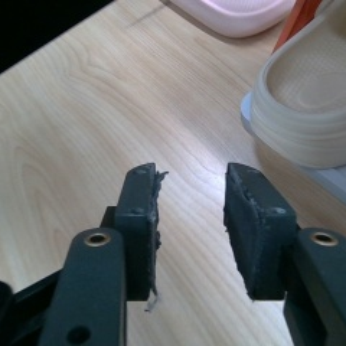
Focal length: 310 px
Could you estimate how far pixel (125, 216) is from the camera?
Around 76 mm.

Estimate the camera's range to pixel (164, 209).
242 mm.

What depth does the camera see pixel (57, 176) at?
287 mm from the camera.

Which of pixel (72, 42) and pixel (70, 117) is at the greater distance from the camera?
Pixel (72, 42) is the more distant one.

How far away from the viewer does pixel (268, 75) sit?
I'd say 207 mm.

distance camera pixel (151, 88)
That's 317 mm.

